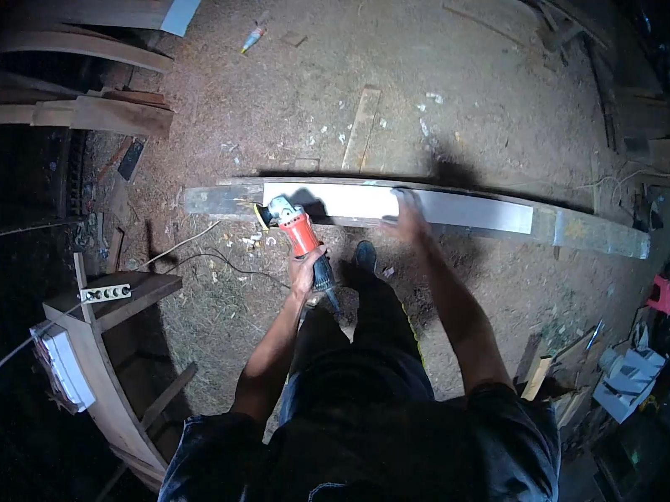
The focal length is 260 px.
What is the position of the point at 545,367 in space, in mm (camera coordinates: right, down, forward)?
(1125, 617, 926)

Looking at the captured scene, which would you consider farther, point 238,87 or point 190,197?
point 238,87

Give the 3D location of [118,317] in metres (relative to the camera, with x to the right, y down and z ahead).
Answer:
(-0.969, 0.295, 0.824)

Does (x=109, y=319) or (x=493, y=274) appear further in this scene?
(x=493, y=274)

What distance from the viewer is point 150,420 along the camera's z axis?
2.671 ft

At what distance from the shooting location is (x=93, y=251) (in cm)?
133.5

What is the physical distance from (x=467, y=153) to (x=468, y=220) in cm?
59.6

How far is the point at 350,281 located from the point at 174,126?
135.4 centimetres

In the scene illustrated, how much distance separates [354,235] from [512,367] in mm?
1472

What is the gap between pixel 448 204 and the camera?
2.375 feet

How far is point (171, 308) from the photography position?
1374mm

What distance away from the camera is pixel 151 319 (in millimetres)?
1322

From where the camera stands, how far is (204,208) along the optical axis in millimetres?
776

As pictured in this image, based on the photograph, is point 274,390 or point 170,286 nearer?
point 274,390

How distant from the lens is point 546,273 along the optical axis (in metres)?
1.20

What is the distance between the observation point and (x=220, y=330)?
1.38m

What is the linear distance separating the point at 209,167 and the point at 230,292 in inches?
27.42

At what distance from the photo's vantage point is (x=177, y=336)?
4.544ft

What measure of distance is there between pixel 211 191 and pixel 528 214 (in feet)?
3.52

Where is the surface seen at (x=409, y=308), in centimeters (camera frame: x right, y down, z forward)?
(41.0, 31.1, 134.8)

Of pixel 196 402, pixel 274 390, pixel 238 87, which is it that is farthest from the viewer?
pixel 196 402

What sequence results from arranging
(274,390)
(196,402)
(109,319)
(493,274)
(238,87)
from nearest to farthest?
(274,390) → (109,319) → (238,87) → (493,274) → (196,402)

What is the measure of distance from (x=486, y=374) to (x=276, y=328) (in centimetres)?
38.1
